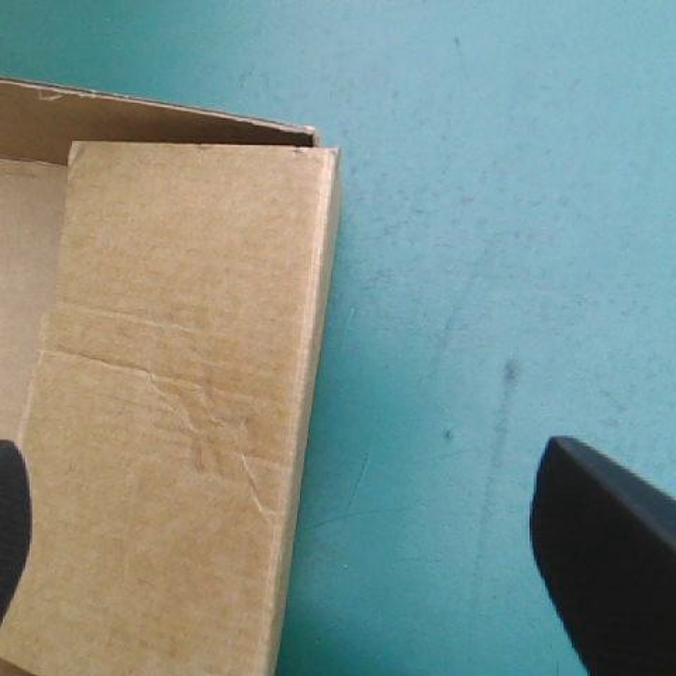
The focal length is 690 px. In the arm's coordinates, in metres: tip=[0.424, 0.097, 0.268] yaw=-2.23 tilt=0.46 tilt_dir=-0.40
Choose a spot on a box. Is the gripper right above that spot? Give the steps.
Box: at (83, 275)
Going straight down, the gripper lands at: (307, 438)
Error right in the image ≈ -0.078 m
Error up in the image ≈ 0.051 m
Image right, in the arm's axes = (cos(yaw), sin(yaw)) = (cos(-2.23), sin(-2.23)) = (-0.612, -0.790)
Image up, in the arm's axes = (-sin(yaw), cos(yaw)) = (0.790, -0.612)
Move = error right · image right + error up · image up = -0.078 · (-0.612, -0.790) + 0.051 · (0.790, -0.612) = (0.088, 0.030) m
New position = tip + move = (0.424, 0.097) + (0.088, 0.030) = (0.512, 0.127) m
Length of the move = √(0.088² + 0.030²) = 0.093 m
Lined up (within 0.02 m)? 0.093 ≥ 0.02, so no
